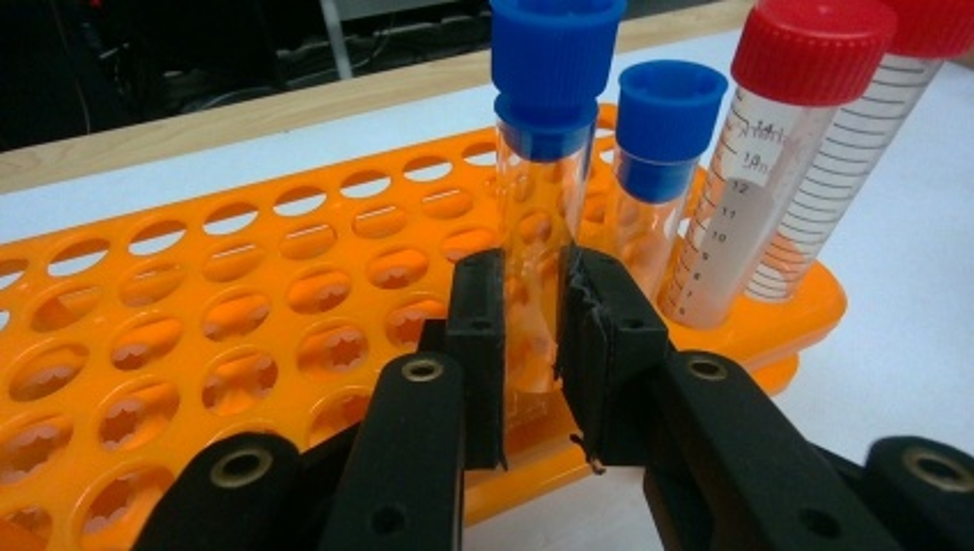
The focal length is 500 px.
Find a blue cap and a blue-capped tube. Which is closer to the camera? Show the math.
Blue cap: at (552, 40), depth: about 5.0 cm
Blue-capped tube: at (671, 90), depth: about 7.7 cm
Comparison: 5.0 < 7.7
Closer to the camera: blue cap
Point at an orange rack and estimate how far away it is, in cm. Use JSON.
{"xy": [212, 315], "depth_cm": 13.7}
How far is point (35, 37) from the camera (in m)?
0.97
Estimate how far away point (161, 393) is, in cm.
12.1
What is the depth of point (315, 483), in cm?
6.5
